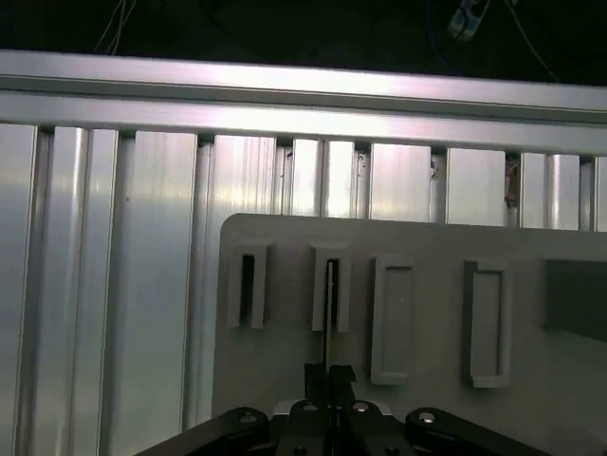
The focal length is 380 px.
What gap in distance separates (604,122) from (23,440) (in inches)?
13.28

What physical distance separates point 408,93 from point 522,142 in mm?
65

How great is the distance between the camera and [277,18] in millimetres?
1034

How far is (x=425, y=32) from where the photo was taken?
3.416 feet

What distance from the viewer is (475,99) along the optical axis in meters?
0.194

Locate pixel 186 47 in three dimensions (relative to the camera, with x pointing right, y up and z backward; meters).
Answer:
(-0.318, 0.511, -1.028)

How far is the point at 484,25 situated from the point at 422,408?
1233mm

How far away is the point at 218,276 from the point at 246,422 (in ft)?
0.279

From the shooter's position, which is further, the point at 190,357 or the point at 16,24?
the point at 16,24

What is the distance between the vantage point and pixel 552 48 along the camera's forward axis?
1.059 m

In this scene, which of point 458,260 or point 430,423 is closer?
point 430,423

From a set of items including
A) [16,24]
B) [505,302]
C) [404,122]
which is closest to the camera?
[505,302]

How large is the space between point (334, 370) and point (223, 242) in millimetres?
77

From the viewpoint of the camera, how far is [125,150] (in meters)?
0.192

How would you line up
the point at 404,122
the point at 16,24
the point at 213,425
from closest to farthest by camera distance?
the point at 213,425 → the point at 404,122 → the point at 16,24

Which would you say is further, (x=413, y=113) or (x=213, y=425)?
(x=413, y=113)

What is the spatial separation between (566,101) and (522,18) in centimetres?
112.6

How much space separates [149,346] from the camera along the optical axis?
18.4 cm

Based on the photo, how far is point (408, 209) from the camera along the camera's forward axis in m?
0.191

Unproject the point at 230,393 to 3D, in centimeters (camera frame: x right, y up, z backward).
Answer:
(-3.4, -7.6, -17.8)

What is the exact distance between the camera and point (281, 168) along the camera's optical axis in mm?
195

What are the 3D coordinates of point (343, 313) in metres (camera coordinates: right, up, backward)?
(0.019, -0.035, -0.168)

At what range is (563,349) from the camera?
18.4 centimetres
